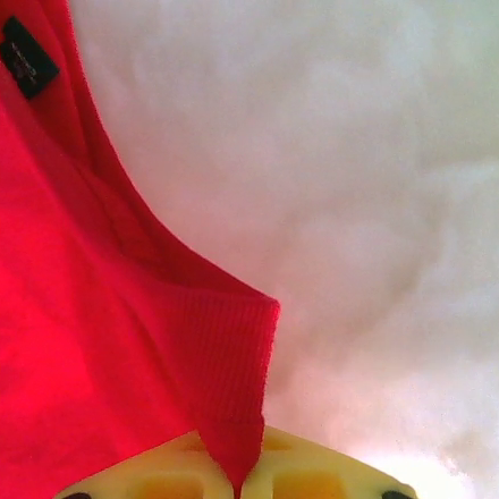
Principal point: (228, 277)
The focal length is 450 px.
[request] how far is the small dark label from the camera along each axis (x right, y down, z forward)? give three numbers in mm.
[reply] (-55, -61, 121)
